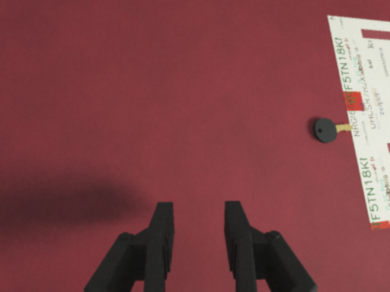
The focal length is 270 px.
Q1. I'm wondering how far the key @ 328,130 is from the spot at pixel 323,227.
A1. 3.3 inches

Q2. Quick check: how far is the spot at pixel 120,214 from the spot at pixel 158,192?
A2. 1.2 inches

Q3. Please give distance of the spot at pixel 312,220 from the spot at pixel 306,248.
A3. 0.9 inches

